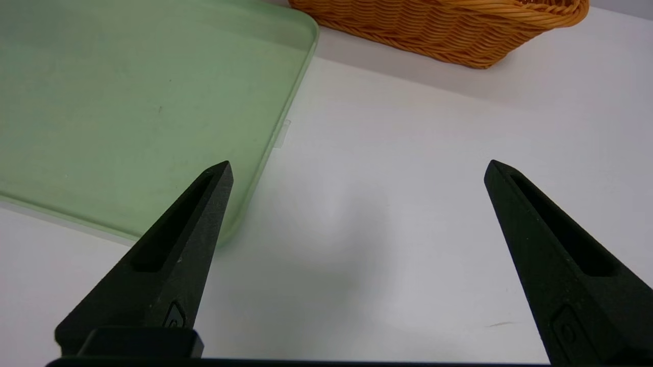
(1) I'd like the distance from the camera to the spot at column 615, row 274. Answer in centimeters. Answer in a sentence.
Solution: Looking through the camera, the spot at column 615, row 274 is about 7.0 cm away.
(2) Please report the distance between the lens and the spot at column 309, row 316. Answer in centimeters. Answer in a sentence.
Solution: The spot at column 309, row 316 is at a depth of 22.1 cm.
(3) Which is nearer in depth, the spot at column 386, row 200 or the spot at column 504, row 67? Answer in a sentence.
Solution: In this photo, of the spot at column 386, row 200 and the spot at column 504, row 67, the one closer to the camera is the spot at column 386, row 200.
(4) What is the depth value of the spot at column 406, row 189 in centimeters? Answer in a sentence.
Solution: The camera sees the spot at column 406, row 189 at a depth of 27.1 cm.
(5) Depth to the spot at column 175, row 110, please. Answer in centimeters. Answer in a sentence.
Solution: In camera coordinates, the spot at column 175, row 110 has a depth of 28.7 cm.
